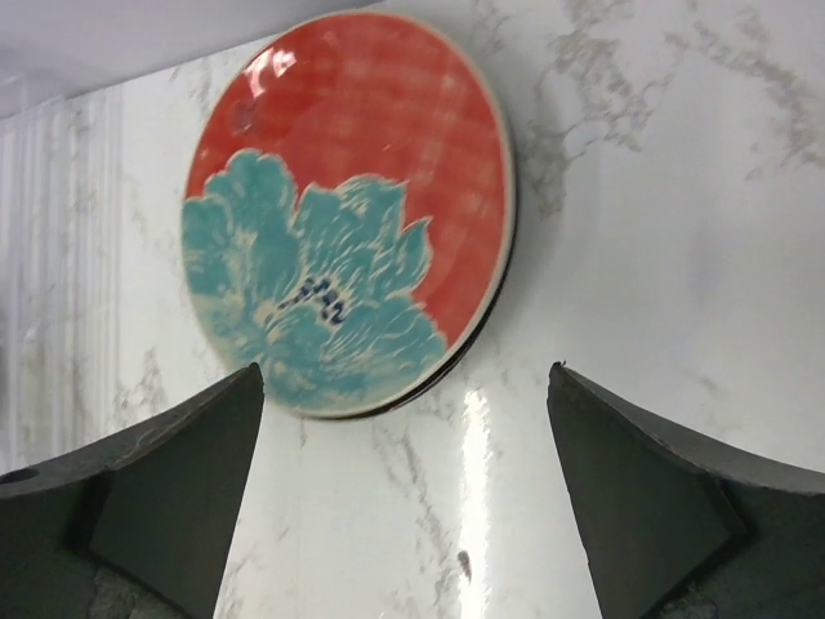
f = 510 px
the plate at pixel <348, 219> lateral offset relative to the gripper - 3 centimetres left
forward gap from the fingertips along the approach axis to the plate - 14 centimetres
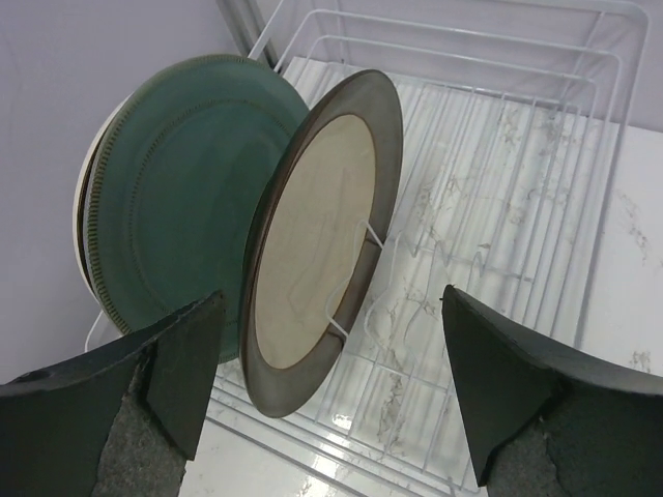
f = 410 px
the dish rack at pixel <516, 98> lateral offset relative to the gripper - 19 centimetres right
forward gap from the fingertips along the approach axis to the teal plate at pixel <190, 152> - 14 centimetres
